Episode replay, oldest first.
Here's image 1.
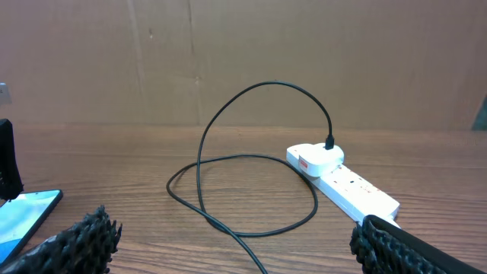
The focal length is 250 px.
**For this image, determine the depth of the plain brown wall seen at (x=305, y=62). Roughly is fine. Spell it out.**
fifty-six centimetres

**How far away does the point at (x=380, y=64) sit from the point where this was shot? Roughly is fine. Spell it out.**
fifty-four centimetres

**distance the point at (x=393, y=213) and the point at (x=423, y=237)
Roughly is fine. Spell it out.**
five centimetres

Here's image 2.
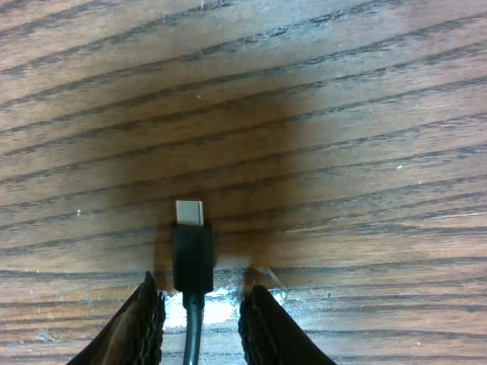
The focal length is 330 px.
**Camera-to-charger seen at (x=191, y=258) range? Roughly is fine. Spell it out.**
nine centimetres

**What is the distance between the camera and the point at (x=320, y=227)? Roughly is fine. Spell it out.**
ten centimetres

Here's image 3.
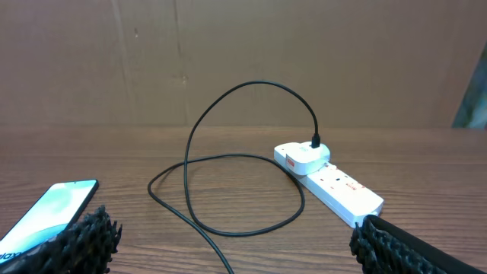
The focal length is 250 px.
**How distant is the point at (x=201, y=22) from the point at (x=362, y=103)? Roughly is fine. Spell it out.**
forty-two centimetres

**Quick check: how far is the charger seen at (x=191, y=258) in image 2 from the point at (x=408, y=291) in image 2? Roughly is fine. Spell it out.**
seven centimetres

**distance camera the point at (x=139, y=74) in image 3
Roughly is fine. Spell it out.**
sixty centimetres

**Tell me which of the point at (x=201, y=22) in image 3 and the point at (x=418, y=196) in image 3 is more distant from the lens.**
the point at (x=201, y=22) in image 3

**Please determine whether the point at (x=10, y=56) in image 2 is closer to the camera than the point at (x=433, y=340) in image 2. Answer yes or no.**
yes

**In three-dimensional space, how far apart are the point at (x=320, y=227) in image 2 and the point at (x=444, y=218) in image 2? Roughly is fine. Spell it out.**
three centimetres

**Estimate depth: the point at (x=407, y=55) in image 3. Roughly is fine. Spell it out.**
fifty-four centimetres

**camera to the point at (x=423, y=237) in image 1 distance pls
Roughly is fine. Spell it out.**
thirty centimetres

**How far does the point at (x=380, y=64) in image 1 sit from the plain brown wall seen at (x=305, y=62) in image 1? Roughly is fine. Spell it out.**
sixteen centimetres

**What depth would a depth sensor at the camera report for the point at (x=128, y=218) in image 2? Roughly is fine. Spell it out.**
ten centimetres

